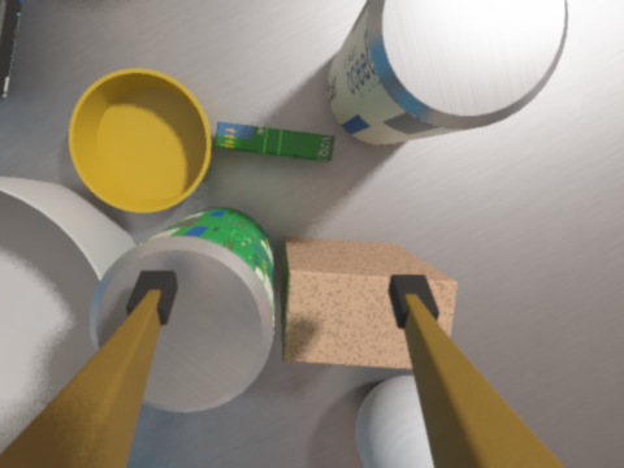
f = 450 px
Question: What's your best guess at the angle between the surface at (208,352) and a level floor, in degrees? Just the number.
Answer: 0

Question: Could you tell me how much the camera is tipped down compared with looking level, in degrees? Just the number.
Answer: 80

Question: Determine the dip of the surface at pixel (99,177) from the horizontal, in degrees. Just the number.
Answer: 82

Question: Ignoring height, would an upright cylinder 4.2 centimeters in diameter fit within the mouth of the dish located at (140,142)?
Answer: Yes.

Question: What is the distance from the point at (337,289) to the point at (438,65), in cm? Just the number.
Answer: 9.1

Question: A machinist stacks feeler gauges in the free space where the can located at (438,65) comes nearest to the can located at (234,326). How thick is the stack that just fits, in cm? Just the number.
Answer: 7.5

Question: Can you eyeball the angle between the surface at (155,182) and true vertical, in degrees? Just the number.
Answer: 90

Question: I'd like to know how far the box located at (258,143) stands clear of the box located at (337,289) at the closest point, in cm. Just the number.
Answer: 4.6

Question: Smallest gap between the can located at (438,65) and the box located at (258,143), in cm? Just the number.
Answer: 1.0

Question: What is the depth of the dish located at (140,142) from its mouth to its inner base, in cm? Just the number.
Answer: 2.5

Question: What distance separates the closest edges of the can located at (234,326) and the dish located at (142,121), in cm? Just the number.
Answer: 0.9

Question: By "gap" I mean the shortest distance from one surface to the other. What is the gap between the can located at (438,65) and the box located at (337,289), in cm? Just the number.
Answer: 5.8

